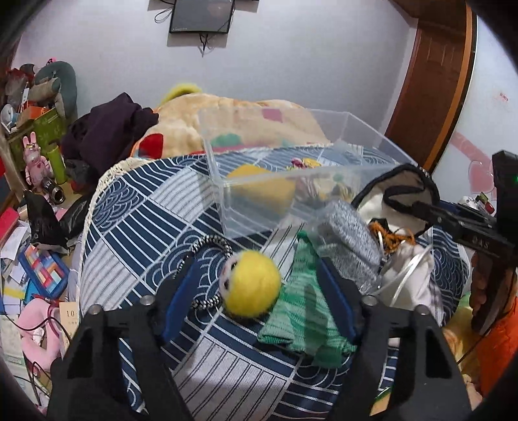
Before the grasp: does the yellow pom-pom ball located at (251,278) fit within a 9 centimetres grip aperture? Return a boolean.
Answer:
true
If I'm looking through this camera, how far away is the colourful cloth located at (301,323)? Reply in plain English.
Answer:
The colourful cloth located at (301,323) has a depth from the camera of 11.5 centimetres.
